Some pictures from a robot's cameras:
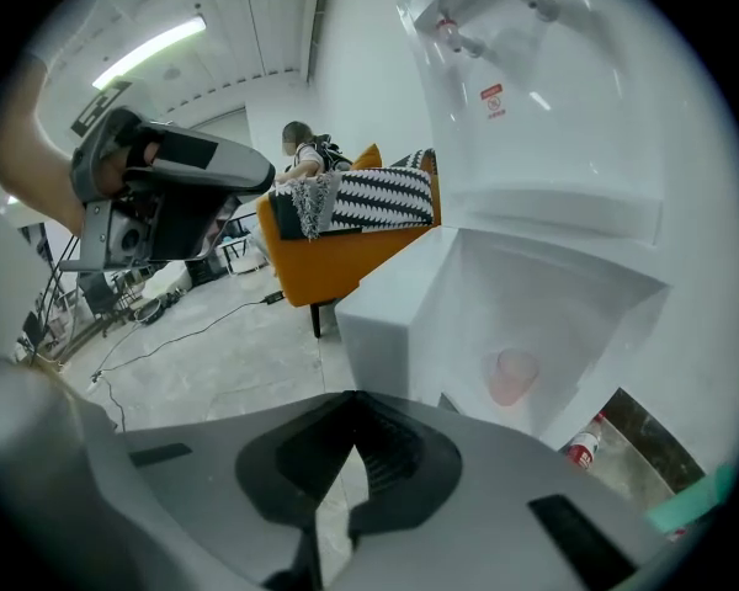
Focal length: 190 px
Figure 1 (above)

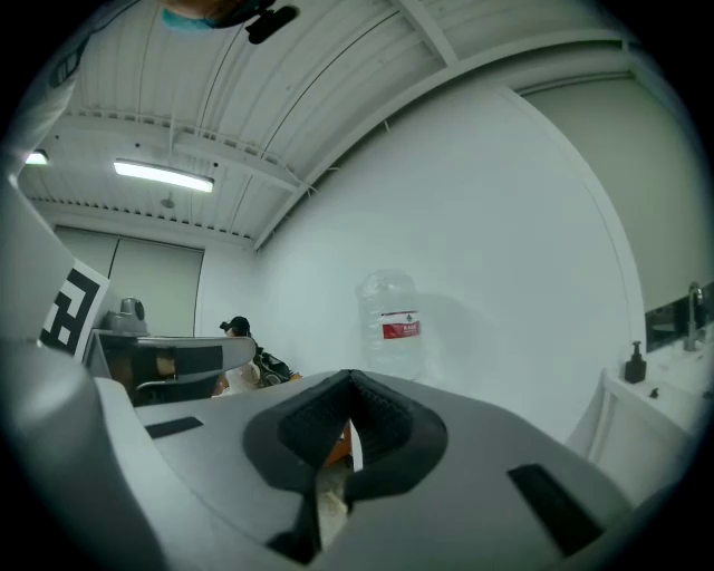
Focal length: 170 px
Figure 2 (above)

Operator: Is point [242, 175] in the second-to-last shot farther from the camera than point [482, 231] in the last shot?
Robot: No
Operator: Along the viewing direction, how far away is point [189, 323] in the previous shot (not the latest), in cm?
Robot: Around 101.2 cm
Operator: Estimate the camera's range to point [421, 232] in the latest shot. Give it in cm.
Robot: Around 85.3 cm
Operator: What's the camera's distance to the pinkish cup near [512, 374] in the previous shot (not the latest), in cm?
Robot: Around 26.0 cm
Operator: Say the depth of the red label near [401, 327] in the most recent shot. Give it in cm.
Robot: Around 60.9 cm
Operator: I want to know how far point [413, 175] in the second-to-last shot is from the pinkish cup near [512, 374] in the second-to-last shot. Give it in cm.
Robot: Around 61.8 cm
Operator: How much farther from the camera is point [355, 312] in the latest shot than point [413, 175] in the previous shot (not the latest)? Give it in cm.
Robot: 57.6 cm
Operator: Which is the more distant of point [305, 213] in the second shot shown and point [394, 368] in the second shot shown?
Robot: Point [305, 213] in the second shot shown
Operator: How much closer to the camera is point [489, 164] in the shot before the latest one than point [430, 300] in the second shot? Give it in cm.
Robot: 59.4 cm
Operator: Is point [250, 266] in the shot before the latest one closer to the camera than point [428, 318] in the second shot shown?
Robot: No
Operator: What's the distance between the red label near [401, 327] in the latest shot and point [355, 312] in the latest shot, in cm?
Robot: Around 54.9 cm
